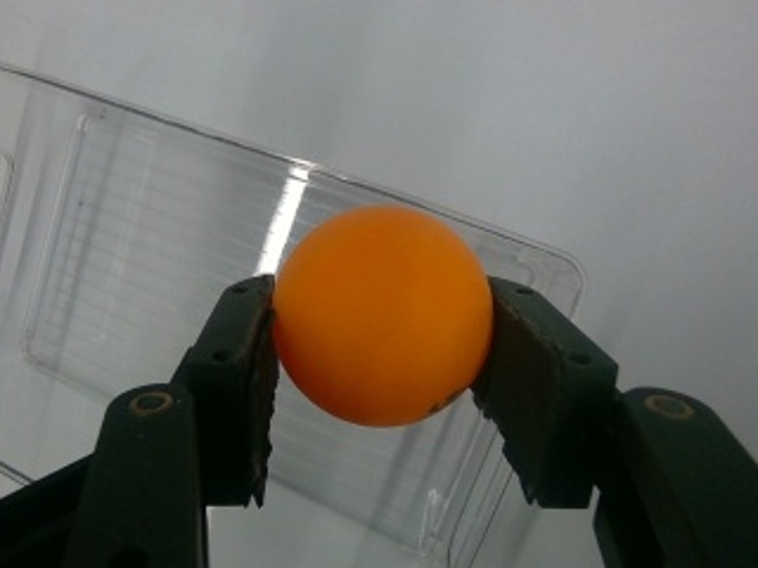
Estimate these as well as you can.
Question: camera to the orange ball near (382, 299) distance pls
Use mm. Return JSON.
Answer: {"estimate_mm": 75}

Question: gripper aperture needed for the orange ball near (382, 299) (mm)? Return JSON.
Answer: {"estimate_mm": 35}

